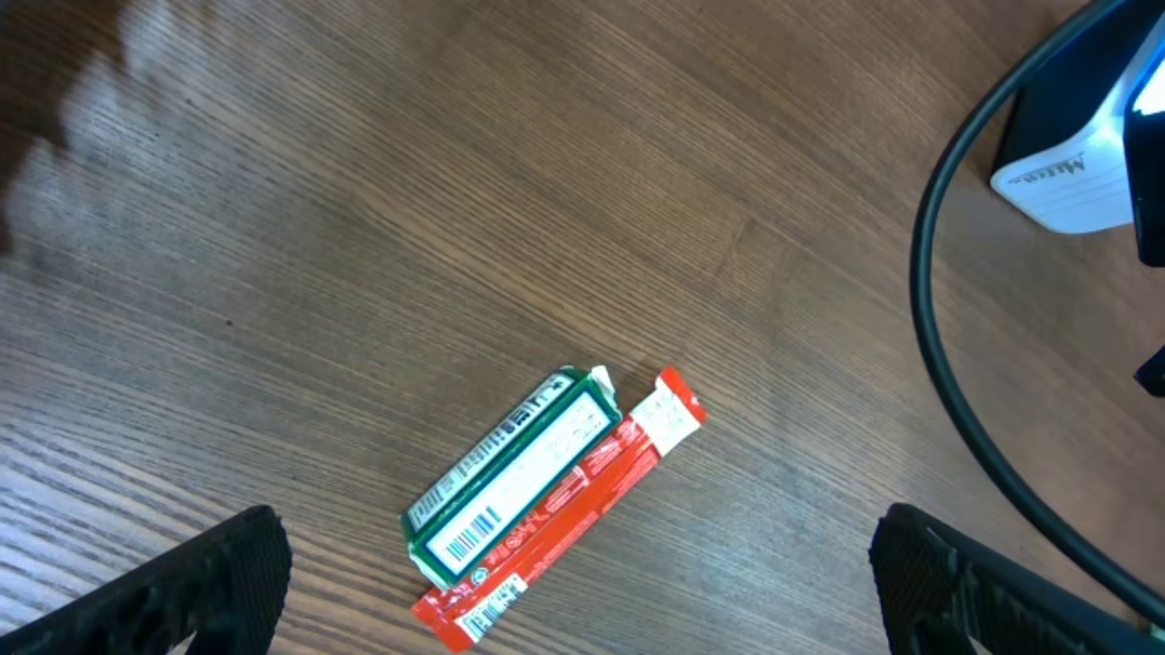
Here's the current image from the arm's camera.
The real width of the green packet at (466, 512) is roughly 1.3 inches.
Along the camera's viewing axis, the green packet at (466, 512) is 8.7 inches out.
Measured along its longest side, the green packet at (466, 512) is about 3.9 inches.
